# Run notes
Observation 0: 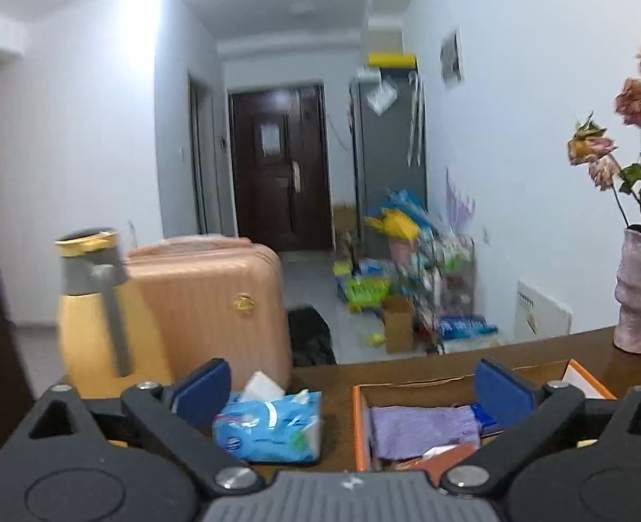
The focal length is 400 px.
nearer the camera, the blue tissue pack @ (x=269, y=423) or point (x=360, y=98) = The blue tissue pack @ (x=269, y=423).
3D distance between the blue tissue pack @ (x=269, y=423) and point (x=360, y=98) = 9.3 feet.
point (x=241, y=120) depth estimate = 14.8 feet.
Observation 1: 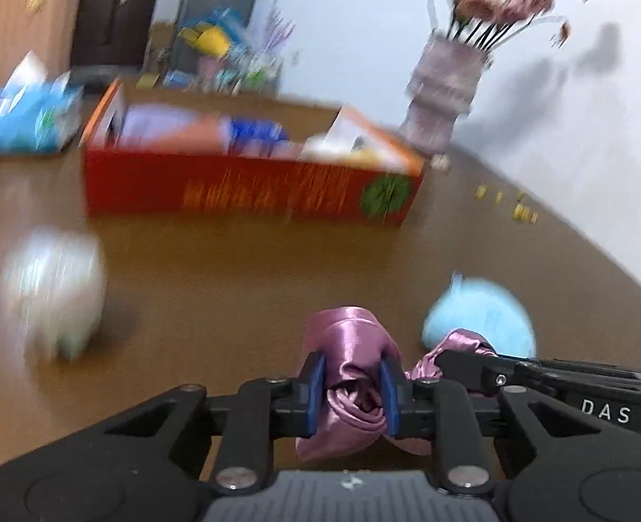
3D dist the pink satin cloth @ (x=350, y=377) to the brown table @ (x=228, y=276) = 0.6 feet.
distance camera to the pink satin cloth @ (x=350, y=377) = 0.4 feet.
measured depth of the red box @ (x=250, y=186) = 1.1 feet.
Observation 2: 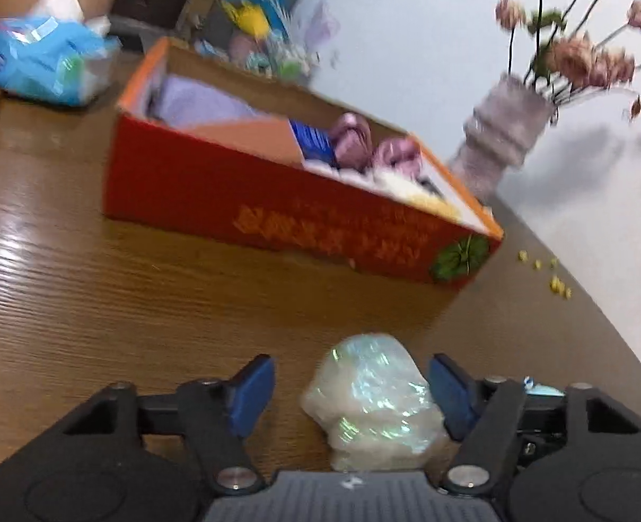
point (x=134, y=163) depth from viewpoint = 0.7 feet.
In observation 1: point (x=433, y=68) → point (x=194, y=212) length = 1.8 feet.
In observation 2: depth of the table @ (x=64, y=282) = 0.6 feet.
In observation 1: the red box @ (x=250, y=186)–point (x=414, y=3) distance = 3.6 feet.
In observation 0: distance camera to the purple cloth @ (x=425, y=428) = 1.5 feet.
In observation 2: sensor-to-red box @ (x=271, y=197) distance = 0.8 feet.
